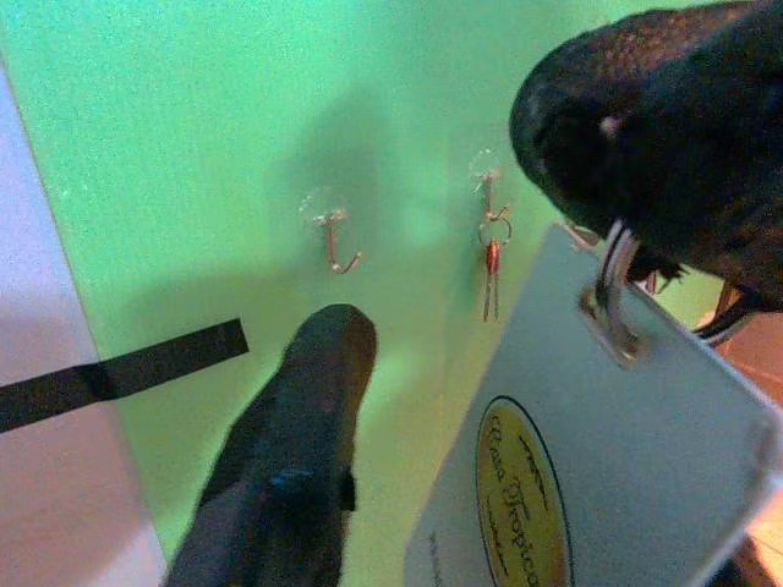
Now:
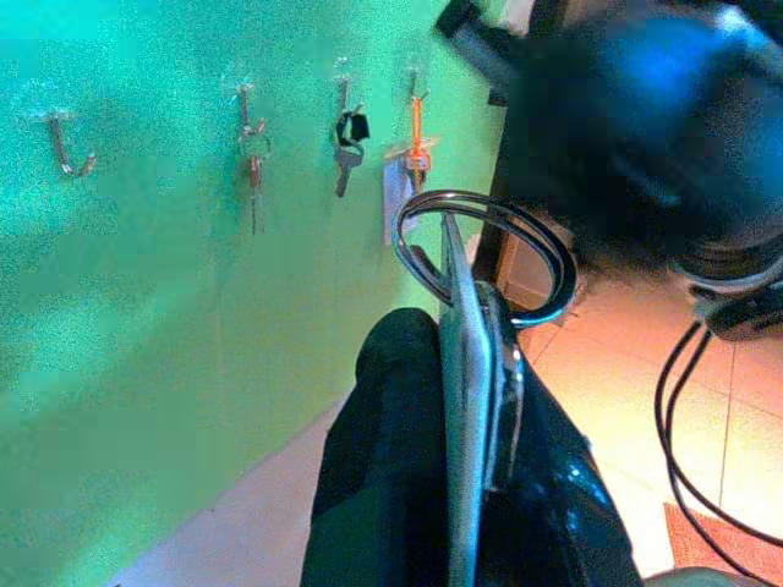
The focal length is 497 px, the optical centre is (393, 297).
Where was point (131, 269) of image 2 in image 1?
hidden
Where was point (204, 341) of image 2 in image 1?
[430, 429]
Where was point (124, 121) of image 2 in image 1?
[382, 218]
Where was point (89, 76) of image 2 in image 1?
[360, 180]
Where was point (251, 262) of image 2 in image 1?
[480, 348]
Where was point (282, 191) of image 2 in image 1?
[515, 275]
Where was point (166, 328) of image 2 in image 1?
[399, 414]
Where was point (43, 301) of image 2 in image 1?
hidden
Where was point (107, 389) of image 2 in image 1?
hidden
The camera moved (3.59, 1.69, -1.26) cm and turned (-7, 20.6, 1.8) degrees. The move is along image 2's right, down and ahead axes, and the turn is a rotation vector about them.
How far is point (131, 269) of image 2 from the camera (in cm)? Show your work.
Same point in image 1: hidden, so can't triangulate
Depth ≈ 26.3 cm
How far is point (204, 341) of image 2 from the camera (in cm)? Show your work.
Same point in image 1: (430, 429)
Lens distortion: small
Without the rotation = (430, 429) rotated by (7, -20.6, -1.8) degrees = (252, 370)
Parallax in x = 252 − 204 = 48 px
Pixels from centre = 252 − 393 = -141 px
Depth = (focal length × move right − pixels from centre × move ahead) / parallax = (497 × 3.59 − (-141) × (-1.26)) / 48 = (1784.23 − 177.66) / 48 = 1606.57 / 48 = 33.5 cm
